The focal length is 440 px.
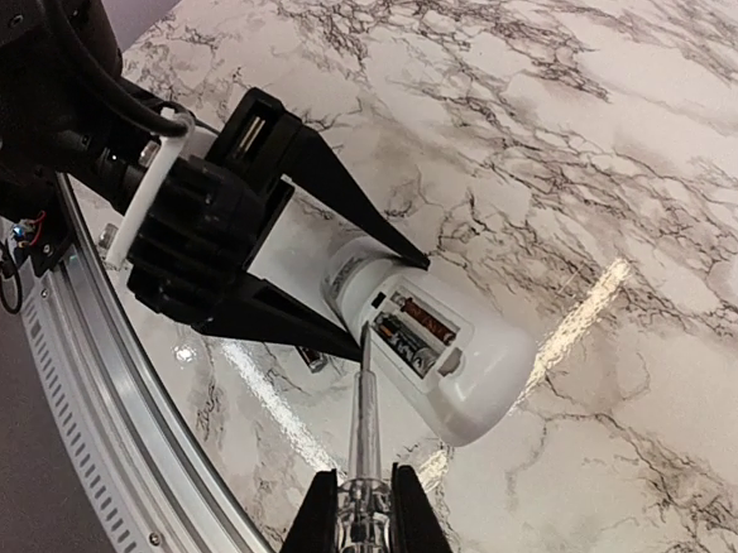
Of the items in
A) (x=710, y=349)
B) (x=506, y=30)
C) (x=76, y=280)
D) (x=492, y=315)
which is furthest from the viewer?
(x=76, y=280)

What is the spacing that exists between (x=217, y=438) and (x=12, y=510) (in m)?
0.298

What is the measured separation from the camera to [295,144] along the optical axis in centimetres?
15.9

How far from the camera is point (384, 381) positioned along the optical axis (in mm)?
254

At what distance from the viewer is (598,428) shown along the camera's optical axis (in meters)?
0.212

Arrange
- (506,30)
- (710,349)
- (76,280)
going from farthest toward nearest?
1. (76,280)
2. (506,30)
3. (710,349)

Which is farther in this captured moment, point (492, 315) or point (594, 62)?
point (594, 62)

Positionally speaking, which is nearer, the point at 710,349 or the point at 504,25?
the point at 710,349

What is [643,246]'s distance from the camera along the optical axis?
0.235 metres

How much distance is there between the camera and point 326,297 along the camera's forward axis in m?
0.224

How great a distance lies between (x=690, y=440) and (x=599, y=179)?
17.3cm

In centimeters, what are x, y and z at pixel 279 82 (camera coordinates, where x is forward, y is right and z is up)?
(36.2, -8.0, 17.5)

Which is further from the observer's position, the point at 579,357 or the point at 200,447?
the point at 200,447

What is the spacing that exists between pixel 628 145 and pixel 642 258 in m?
0.083

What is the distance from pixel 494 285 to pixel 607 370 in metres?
0.085

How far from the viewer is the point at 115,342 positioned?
0.319m

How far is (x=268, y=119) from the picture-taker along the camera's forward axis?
6.31 inches

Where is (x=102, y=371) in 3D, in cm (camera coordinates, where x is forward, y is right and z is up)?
(31.4, -22.3, -8.2)

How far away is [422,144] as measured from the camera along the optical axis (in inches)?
11.81

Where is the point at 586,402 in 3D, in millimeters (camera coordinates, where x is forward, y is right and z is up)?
(218, 123, -71)

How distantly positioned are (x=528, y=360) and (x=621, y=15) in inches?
13.73

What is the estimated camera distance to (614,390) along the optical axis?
0.707 ft

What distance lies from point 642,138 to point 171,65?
18.98 inches
